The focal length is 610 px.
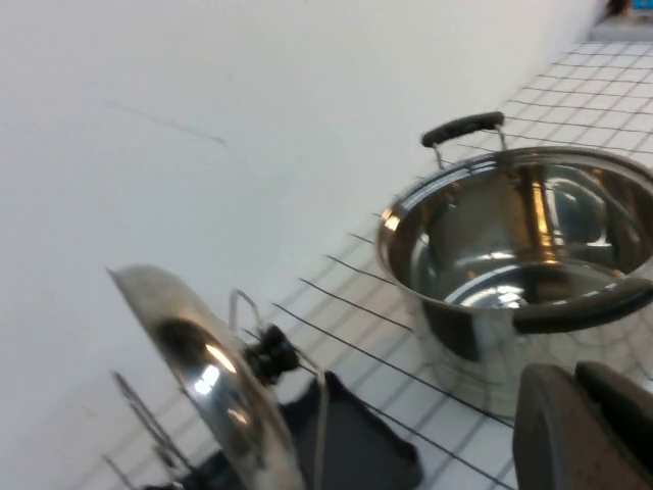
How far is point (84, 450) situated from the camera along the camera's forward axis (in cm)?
61.8

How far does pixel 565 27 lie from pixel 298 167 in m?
0.609

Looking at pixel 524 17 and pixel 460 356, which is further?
pixel 524 17

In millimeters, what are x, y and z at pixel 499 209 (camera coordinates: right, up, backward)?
(169, 41, -589)

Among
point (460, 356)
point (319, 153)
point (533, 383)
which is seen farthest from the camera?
point (319, 153)

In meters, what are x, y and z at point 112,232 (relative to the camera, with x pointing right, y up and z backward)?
(-0.196, 0.019, -0.579)

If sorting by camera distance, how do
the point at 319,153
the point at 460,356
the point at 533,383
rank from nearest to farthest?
the point at 533,383, the point at 460,356, the point at 319,153

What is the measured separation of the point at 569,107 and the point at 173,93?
1.982 feet

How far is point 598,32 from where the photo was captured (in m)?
1.077

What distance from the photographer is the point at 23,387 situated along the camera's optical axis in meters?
0.572

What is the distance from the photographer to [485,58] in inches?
36.42

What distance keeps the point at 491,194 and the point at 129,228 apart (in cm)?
34.5

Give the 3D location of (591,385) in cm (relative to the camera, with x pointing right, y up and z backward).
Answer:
(4.3, -2.1, -9.9)

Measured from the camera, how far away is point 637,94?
0.890 m

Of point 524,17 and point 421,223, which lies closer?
point 421,223

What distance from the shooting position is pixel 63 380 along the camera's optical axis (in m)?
0.597

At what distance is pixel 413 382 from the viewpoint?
0.577 m

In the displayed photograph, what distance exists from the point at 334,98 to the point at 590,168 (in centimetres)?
31.3

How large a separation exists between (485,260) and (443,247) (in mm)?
45

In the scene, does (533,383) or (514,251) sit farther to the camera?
(514,251)

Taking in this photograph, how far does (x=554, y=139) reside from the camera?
0.851m

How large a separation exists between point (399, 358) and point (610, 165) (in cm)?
25.7

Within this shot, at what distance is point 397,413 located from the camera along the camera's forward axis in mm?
553
